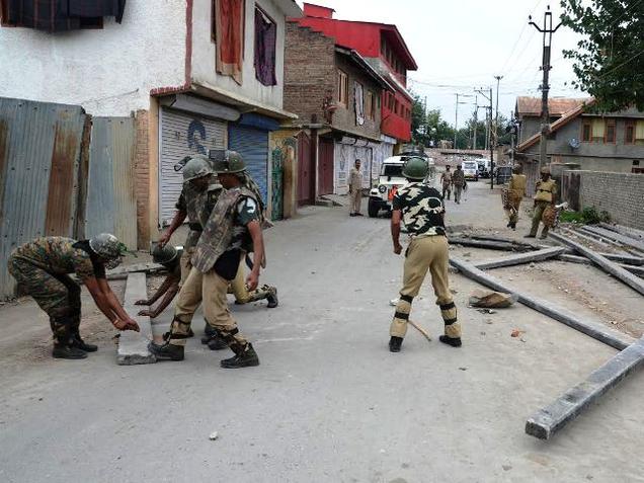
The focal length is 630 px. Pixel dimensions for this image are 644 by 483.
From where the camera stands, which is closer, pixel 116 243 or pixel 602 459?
pixel 602 459

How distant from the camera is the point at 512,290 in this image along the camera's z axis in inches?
324

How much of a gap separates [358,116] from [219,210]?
26504 millimetres

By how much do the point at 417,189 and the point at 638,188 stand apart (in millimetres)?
12664

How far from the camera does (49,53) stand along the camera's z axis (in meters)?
11.5

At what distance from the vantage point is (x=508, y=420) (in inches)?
160

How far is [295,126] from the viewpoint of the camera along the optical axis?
21375 millimetres

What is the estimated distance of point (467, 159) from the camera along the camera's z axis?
74062 mm

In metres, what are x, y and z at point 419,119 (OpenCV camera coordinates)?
(11.96, -14.87, 76.62)

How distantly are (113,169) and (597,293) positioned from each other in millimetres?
7594

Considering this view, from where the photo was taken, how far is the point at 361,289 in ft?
28.5

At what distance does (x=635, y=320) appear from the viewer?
7.41m

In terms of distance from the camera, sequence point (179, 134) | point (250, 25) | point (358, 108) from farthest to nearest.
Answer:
point (358, 108), point (250, 25), point (179, 134)

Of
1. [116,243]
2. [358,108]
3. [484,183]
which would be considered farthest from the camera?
[484,183]

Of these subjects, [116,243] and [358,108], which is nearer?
[116,243]

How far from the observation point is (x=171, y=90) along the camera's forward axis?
1101cm

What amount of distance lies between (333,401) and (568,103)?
5109 centimetres

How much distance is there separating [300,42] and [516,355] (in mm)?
22348

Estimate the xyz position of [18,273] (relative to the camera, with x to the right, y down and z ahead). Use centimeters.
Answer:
(-248, 26, 512)

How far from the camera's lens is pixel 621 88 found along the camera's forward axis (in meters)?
18.6

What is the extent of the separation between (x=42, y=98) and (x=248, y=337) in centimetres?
800

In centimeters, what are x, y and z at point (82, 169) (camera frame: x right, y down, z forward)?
(-327, -98, 855)

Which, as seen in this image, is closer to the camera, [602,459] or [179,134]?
[602,459]
